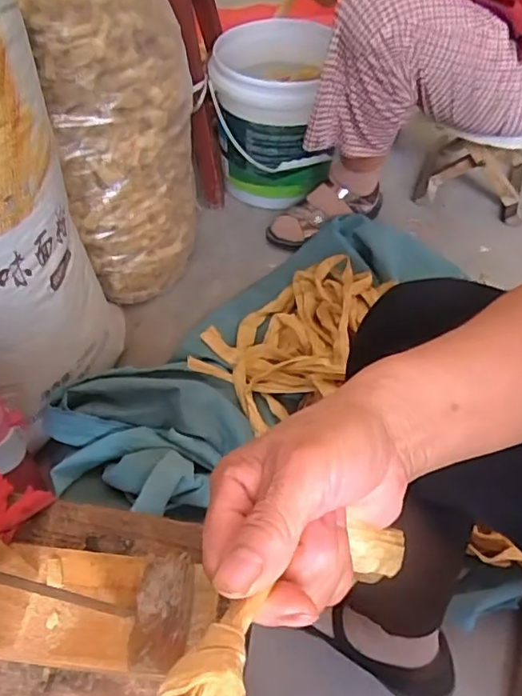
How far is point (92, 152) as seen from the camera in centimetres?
75.9

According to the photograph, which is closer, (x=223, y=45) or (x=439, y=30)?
(x=439, y=30)

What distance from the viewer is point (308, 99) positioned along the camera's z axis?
3.161 feet

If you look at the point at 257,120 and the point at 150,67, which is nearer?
the point at 150,67

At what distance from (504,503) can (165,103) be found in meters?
0.669

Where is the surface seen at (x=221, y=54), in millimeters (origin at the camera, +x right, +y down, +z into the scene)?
(-74, -520, 1006)

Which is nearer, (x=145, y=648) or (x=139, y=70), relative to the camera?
(x=145, y=648)

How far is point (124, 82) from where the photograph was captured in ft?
2.370

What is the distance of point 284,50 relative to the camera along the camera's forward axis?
3.567ft

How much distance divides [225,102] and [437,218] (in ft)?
1.542

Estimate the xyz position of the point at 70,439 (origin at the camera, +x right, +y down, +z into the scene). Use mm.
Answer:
(-244, 117, 708)

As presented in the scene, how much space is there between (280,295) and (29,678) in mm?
728

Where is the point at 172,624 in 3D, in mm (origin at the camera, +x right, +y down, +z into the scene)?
(-47, 145, 294)

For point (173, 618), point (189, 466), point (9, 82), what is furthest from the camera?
point (189, 466)

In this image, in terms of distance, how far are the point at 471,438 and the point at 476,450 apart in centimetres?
1.2

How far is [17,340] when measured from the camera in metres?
0.609

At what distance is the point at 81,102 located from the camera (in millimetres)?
707

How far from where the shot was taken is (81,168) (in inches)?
30.18

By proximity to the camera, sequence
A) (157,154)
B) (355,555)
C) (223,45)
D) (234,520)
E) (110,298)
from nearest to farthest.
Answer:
(234,520)
(355,555)
(157,154)
(110,298)
(223,45)

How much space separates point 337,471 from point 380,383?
0.062m

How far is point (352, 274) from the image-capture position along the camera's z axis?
2.992 ft

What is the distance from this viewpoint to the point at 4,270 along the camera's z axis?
55.7cm

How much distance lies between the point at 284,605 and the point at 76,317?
1.833 ft
